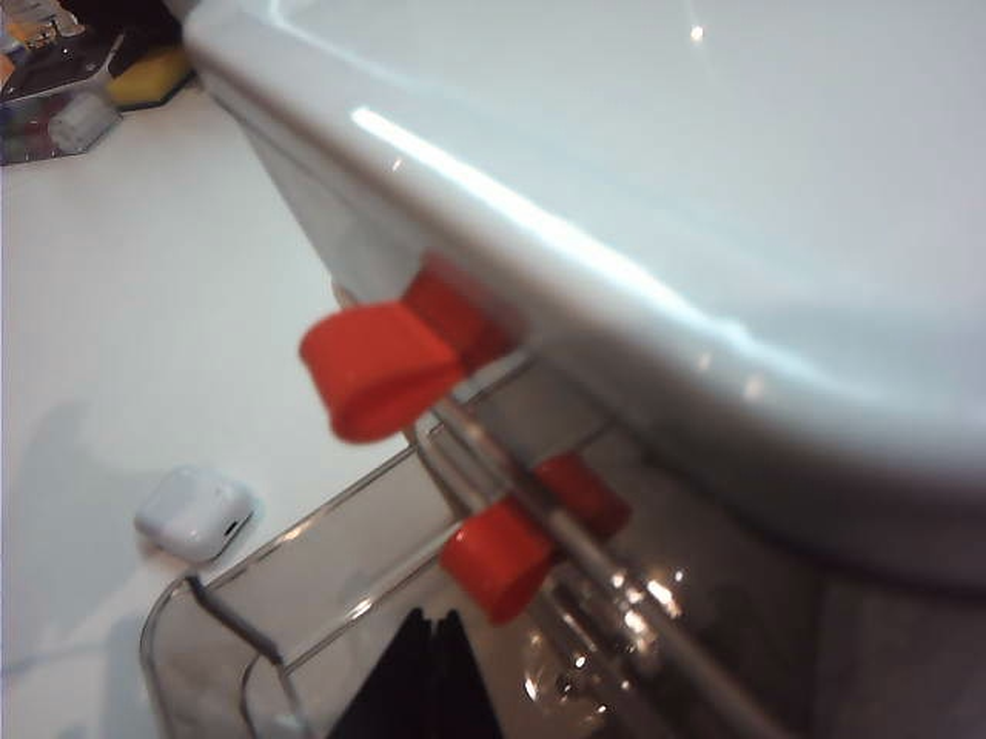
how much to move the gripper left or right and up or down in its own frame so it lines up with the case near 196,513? Left: 14.7 centimeters; down: 16.4 centimeters
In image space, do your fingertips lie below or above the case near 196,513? Below
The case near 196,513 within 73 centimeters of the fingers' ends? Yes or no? Yes
